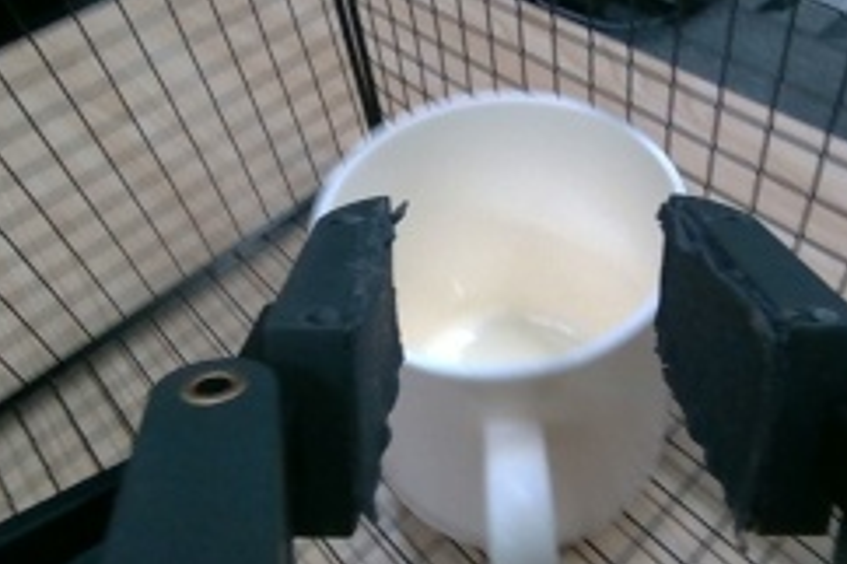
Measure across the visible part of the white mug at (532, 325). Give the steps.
Real span ≈ 10.9 cm
Opposite edges: (471, 98), (588, 531)
Span in the image = √((588 − 471)² + (531 − 98)²) = 449 px
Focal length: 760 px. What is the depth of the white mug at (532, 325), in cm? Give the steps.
Distance from the camera = focal length × real span / span in the image = 760 × 10.9 / 449 = 18.4 cm
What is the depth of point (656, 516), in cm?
20.8
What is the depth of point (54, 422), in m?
0.254
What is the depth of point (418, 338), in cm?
22.0
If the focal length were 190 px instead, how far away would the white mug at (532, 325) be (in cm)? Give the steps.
Distance from the camera = focal length × real span / span in the image = 190 × 10.9 / 449 = 4.6 cm
